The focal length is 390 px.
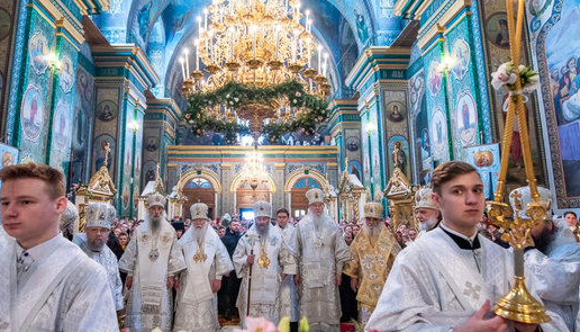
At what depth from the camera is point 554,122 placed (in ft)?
25.7

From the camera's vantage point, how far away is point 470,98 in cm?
858

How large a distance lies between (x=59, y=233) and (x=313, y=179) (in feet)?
73.3

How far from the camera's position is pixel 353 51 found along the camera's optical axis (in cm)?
2165

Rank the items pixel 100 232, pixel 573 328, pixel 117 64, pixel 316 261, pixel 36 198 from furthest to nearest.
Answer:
pixel 117 64 > pixel 316 261 > pixel 100 232 > pixel 573 328 > pixel 36 198

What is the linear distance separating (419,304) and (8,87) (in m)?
8.31

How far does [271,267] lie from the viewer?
19.4 ft

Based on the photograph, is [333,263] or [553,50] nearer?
[333,263]

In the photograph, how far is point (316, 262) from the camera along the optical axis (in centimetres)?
597

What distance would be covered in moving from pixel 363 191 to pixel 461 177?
42.9 feet

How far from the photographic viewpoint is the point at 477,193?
2.02 metres

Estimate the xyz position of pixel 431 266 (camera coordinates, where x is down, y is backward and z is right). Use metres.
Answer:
(0.51, -2.02, 0.71)

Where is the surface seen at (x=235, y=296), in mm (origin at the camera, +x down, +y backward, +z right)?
(2657, -7726, -1126)

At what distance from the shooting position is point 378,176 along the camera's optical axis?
14643mm

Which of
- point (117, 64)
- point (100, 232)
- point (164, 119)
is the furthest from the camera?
point (164, 119)

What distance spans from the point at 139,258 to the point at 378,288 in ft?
11.1

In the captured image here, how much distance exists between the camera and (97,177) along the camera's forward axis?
8.86 metres

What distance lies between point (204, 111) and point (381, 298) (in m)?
8.15

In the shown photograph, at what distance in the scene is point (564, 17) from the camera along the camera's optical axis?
25.1ft

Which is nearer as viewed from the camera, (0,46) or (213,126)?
(0,46)

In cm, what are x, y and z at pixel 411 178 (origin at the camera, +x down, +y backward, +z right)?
(44, -1371, 415)

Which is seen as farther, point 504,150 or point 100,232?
point 100,232

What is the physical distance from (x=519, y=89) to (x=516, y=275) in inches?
29.9
